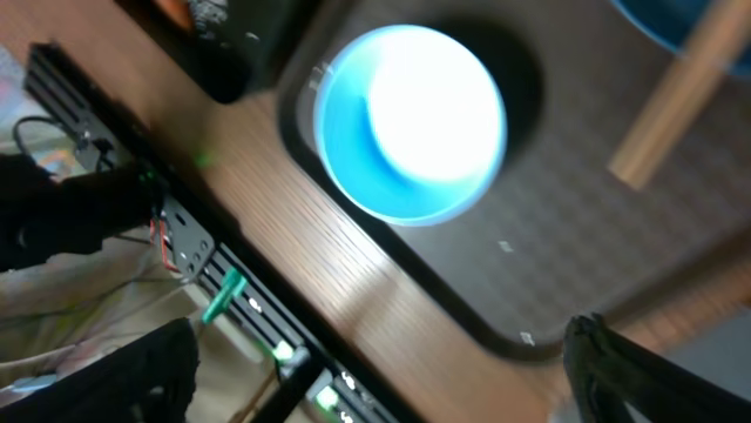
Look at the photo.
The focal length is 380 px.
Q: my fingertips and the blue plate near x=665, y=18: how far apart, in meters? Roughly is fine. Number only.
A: 0.23
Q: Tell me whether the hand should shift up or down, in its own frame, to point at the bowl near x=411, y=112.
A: up
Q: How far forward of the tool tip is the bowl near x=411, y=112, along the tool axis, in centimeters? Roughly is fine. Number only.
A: 21
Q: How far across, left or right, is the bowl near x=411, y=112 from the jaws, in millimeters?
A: 27 right
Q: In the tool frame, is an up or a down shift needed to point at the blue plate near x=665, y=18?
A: up
